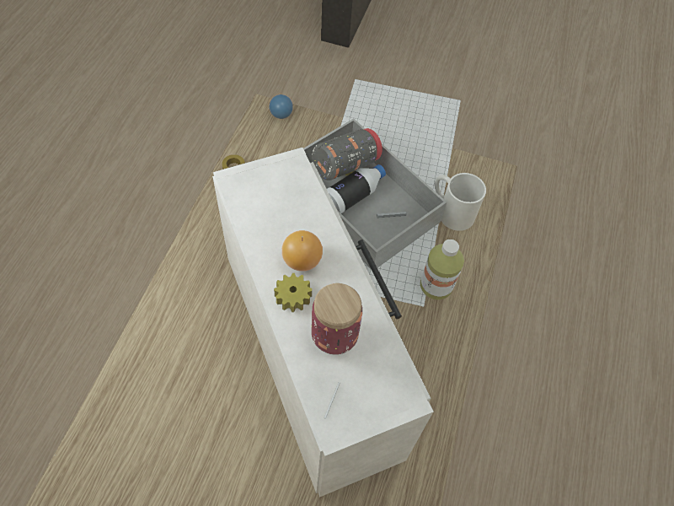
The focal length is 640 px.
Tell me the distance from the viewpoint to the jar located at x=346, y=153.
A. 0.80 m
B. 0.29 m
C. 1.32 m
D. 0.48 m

C

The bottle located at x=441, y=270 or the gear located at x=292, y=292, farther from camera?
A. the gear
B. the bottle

B

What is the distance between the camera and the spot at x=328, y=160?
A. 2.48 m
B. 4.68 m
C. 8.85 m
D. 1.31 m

D

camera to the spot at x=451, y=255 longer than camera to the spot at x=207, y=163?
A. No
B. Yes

A

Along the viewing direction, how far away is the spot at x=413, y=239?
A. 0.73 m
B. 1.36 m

B

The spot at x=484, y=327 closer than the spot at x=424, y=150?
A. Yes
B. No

B

